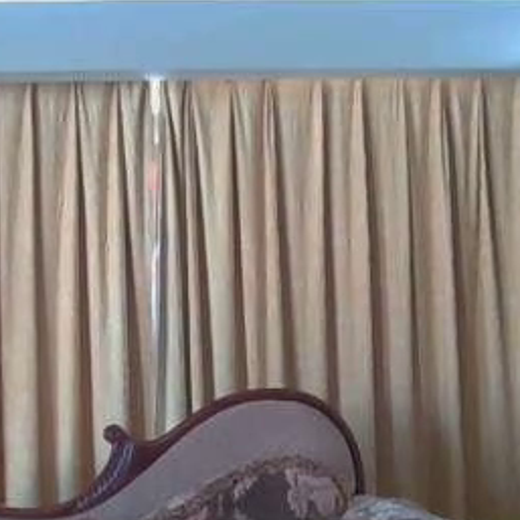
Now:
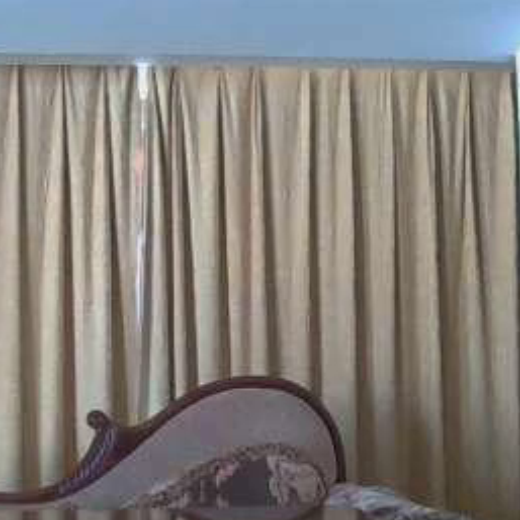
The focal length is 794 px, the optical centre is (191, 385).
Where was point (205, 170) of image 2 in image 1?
[218, 183]
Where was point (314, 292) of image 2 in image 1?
[330, 302]
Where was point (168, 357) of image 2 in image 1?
[185, 370]
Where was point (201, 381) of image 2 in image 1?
[217, 394]
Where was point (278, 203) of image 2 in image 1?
[292, 214]
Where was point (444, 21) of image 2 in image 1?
[455, 30]
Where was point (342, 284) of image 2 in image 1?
[358, 294]
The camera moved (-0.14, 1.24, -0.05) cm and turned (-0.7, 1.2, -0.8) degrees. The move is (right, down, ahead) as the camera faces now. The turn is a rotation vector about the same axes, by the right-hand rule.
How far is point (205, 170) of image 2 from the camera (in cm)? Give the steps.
Same point in image 1: (218, 183)
Lens distortion: small
Corrected for the turn = (218, 183) rotated by (0.7, -1.2, 0.8) degrees = (204, 173)
Parallax in y = 173 − 170 = 3 px, too small to triangulate
Depth by eye ≈ 319.7 cm
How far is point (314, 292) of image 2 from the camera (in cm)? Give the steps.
Same point in image 1: (330, 302)
Lens distortion: small
Corrected for the turn = (330, 302) rotated by (0.7, -1.2, 0.8) degrees = (314, 294)
Parallax in y = 294 − 292 = 2 px, too small to triangulate
Depth by eye ≈ 324.9 cm
